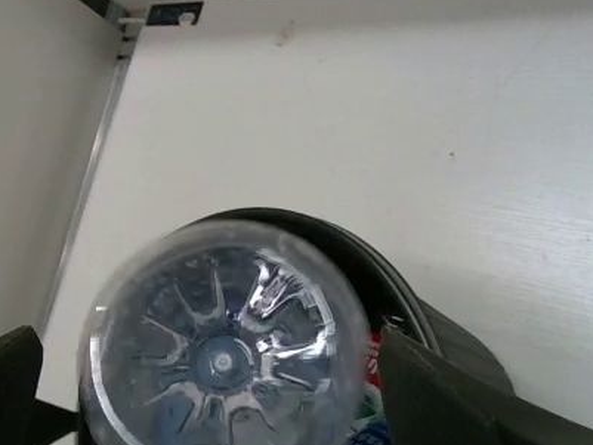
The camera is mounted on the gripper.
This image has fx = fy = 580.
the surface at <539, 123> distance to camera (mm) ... 524
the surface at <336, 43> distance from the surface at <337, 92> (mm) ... 59
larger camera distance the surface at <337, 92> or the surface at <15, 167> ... surface at <15, 167>
